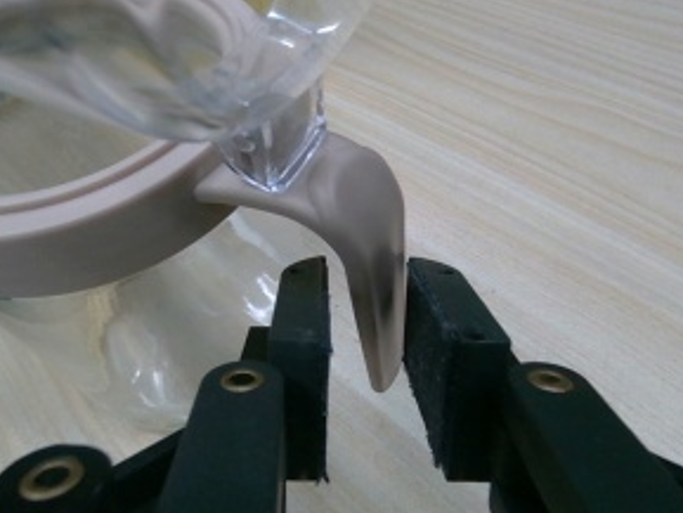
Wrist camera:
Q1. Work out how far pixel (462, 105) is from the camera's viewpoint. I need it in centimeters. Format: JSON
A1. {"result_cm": 22.9}

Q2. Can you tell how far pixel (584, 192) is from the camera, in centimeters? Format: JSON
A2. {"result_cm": 19.5}

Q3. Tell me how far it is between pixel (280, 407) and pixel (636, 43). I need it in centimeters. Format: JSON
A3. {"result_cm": 26.5}

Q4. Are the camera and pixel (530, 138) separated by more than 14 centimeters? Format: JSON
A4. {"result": true}

